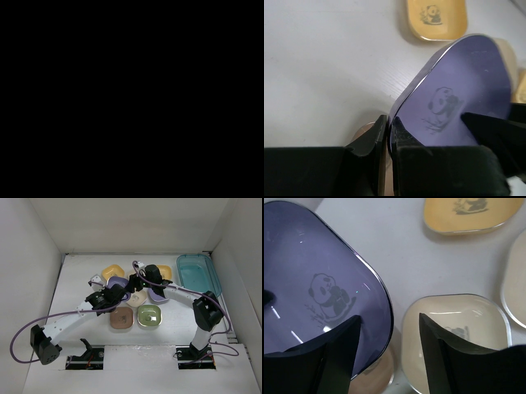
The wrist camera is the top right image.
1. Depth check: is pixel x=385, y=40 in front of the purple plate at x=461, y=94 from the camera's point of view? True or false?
false
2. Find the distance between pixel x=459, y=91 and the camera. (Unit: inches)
7.1 in
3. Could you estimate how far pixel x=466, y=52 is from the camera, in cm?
17.0 cm
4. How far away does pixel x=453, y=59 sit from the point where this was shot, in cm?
16.9 cm
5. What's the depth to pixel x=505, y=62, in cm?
40.4 cm
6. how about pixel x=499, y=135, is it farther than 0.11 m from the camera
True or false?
true
